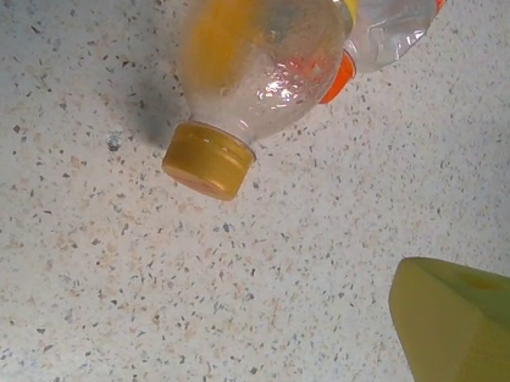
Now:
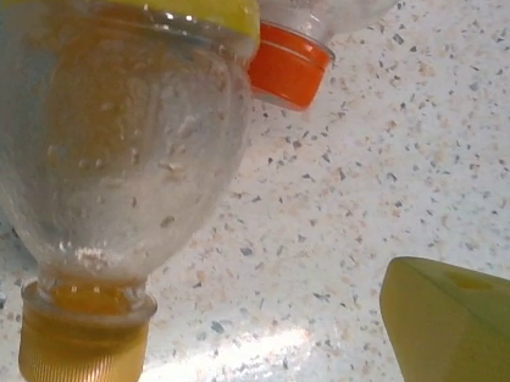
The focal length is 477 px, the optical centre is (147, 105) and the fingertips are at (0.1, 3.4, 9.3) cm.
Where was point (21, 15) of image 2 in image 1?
out of view
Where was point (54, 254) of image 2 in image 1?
[209, 99]
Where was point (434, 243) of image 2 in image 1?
[348, 233]
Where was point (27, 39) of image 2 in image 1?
out of view
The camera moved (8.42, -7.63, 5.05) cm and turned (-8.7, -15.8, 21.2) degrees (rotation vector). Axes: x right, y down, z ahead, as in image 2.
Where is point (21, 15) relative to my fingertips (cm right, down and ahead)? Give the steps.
In image 1: out of view, so can't triangulate
Depth ≈ 9.9 cm
Right of the camera = (x - centre x) · depth / focal length = (21 - 147) · 9.9 / 477 = -2.6 cm
Down from the camera = (y - centre y) · depth / focal length = (15 - 105) · 9.9 / 477 = -1.9 cm
From the fingertips = (right, down, depth) - fingertips = (-2.6, -1.9, 9.9) - (0.1, 3.4, 9.3) = (-2.7, -5.3, 0.6) cm
If I closed now, would that point be between the fingertips? no
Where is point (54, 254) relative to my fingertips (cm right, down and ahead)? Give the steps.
In image 1: (209, 99)
Lens distortion: small
Corrected for the turn = (209, 99) rotated by (8.7, 15.8, -21.2) degrees = (330, -26)
Parallax in y = -26 - 254 = -280 px
Pixels from centre = -26 - 105 = -131 px
Depth = (focal length · move down - pixels from centre · move ahead) / parallax = (477 · (-7.63) - (-131) · 5.05) / (-280) = (-3639.51 - (-661.55)) / (-280) = -2977.96 / (-280) = 10.6 cm
Right of the camera = (x - centre x) · depth / focal length = (54 - 147) · 10.6 / 477 = -2.1 cm
Down from the camera = (y - centre y) · depth / focal length = (254 - 105) · 10.6 / 477 = 3.3 cm
From the fingertips = (right, down, depth) - fingertips = (-2.1, 3.3, 10.6) - (0.1, 3.4, 9.3) = (-2.2, -0.1, 1.3) cm
If I closed now, would that point be between the fingertips? maybe
